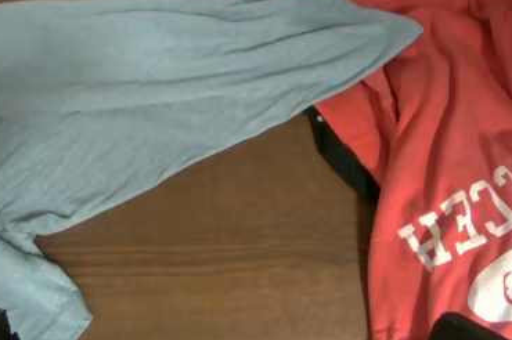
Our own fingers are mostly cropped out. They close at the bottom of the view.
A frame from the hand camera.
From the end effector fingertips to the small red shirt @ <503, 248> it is 14.9 inches.
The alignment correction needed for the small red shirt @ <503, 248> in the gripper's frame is 9.5 inches to the right and 5.8 inches down.
